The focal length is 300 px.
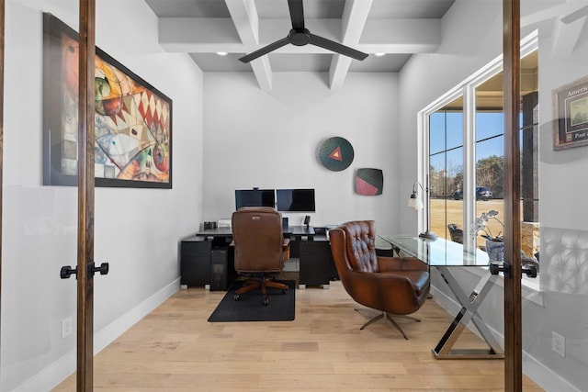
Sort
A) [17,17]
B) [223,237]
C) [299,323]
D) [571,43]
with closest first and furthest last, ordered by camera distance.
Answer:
[571,43]
[17,17]
[299,323]
[223,237]

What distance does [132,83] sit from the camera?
106 inches

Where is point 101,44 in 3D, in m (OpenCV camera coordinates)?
(-1.49, -1.18, 2.30)

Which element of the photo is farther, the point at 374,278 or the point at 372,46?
the point at 372,46

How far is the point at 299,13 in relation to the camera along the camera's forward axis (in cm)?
219

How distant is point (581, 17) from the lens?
1.10 metres

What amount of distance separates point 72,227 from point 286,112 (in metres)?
3.42

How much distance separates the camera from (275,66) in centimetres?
419

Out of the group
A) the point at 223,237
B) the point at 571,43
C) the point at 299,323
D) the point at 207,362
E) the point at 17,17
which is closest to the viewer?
the point at 571,43

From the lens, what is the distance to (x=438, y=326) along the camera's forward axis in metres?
2.68

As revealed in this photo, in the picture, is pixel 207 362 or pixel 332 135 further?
pixel 332 135

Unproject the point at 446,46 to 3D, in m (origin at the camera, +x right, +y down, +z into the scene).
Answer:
(1.54, -1.52, 3.00)

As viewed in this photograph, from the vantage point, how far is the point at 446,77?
3008 mm

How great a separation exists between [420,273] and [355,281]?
707mm

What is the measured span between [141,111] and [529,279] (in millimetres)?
3114

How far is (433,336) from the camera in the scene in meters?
2.49

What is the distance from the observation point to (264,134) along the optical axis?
439 centimetres

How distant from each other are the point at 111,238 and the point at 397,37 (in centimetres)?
333

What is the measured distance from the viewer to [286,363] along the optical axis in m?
2.10

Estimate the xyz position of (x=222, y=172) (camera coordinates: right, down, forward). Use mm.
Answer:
(-1056, -354, 4391)

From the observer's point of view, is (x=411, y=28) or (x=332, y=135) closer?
(x=411, y=28)

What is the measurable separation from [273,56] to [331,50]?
1450 millimetres

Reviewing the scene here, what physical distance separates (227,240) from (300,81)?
2520mm
